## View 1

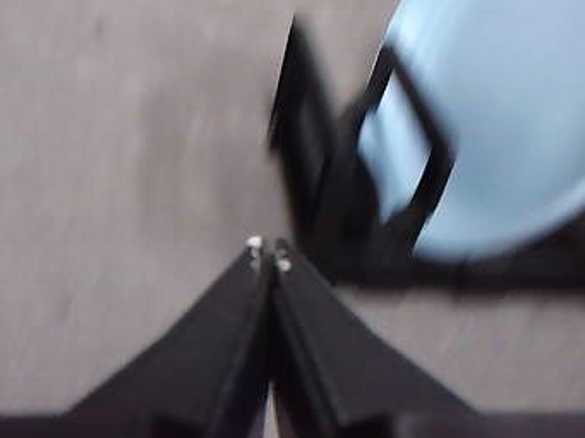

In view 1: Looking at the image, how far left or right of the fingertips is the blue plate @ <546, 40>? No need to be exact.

Something like 5 inches to the right.

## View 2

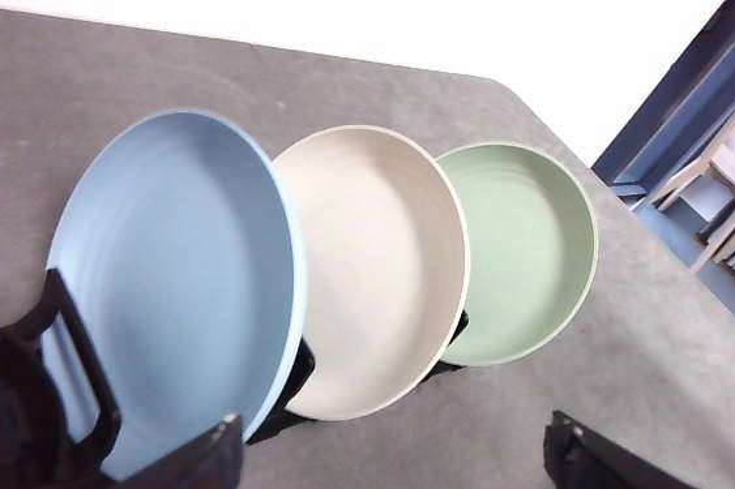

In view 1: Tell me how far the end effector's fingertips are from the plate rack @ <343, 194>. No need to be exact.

The gap is 8 inches.

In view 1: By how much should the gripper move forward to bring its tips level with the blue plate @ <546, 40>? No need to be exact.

Around 10 inches to go.

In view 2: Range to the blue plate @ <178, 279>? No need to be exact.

14 inches.

